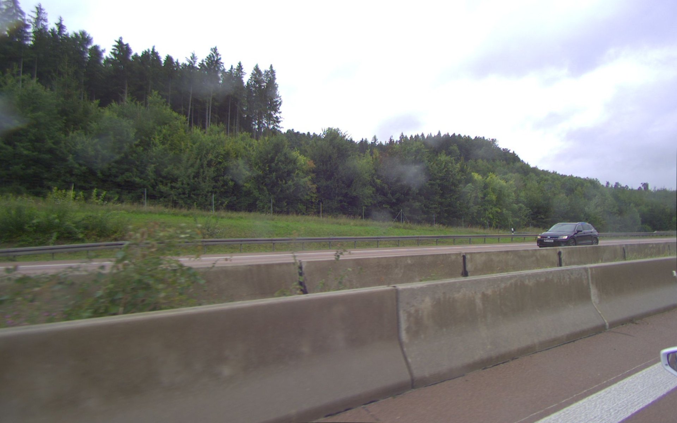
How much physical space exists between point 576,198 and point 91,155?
282 ft

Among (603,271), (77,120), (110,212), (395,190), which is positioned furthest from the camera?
(395,190)

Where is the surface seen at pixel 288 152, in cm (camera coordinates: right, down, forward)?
(-564, -638, 3765)

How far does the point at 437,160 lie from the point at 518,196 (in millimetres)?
16674

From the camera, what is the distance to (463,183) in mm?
53211

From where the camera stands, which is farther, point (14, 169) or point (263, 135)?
point (263, 135)

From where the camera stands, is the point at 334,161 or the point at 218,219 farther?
the point at 334,161

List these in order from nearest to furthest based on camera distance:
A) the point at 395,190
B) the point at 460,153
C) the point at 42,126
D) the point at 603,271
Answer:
1. the point at 603,271
2. the point at 42,126
3. the point at 395,190
4. the point at 460,153

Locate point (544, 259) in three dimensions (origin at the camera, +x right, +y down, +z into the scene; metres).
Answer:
(4.92, 1.05, 8.36)

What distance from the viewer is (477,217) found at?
53306 millimetres

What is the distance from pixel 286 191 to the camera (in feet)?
119

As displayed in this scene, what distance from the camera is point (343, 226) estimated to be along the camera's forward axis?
31.1 m

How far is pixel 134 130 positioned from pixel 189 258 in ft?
78.4

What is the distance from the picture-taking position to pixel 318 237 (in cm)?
2310

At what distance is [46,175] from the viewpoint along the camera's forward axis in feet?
90.8

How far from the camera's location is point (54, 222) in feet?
65.9

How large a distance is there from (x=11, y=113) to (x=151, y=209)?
11805 millimetres

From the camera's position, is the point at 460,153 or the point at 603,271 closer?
the point at 603,271

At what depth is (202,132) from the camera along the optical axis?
33900mm

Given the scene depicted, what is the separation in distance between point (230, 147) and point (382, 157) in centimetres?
1851

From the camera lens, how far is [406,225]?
123 ft

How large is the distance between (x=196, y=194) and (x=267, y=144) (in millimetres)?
8931

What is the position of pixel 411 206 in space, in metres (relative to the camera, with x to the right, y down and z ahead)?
(9.54, -0.95, 47.07)
